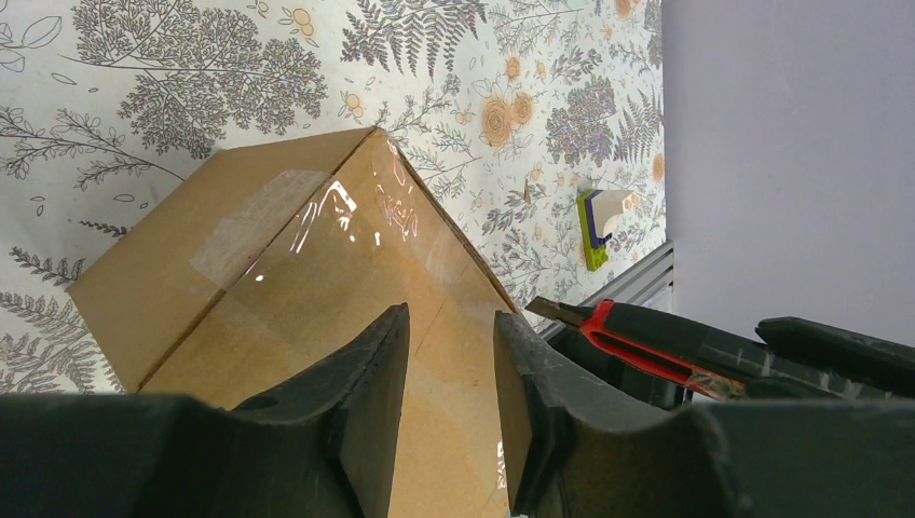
<question>How much space is there between your fingertips and the box at pixel [303, 236]? No need to be exact. Reply in plain English.</question>
<answer>Close to 5cm.</answer>
